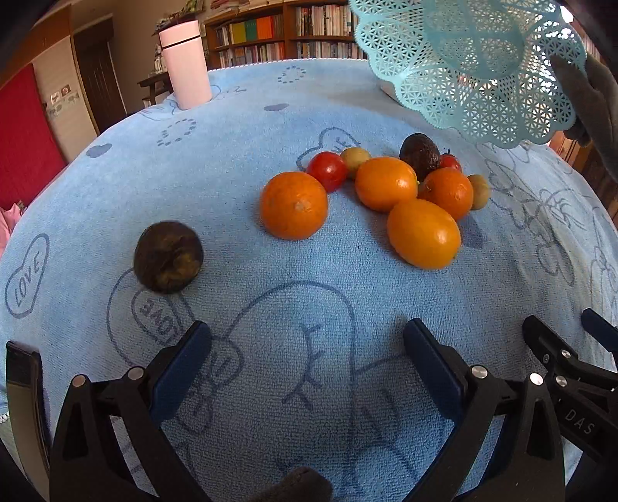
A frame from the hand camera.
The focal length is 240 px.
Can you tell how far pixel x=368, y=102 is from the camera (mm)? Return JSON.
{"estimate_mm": 267}
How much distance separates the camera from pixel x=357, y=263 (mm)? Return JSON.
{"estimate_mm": 129}
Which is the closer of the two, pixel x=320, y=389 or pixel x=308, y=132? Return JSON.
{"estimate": "pixel x=320, y=389"}
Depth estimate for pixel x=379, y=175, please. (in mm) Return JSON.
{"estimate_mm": 130}
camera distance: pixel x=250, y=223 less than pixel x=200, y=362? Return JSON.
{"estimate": false}
